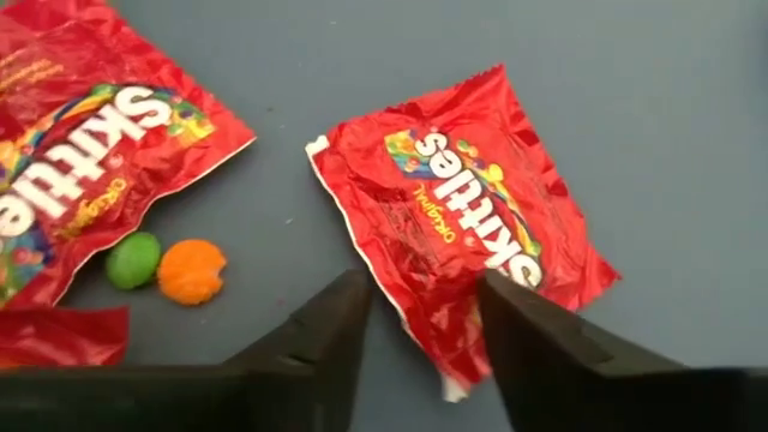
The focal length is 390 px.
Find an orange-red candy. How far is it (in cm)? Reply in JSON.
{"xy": [193, 262], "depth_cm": 9.3}
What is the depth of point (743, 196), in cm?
14.8
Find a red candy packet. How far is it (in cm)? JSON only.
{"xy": [438, 175], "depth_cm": 10.2}
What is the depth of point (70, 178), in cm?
8.8
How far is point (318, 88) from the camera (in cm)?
11.5
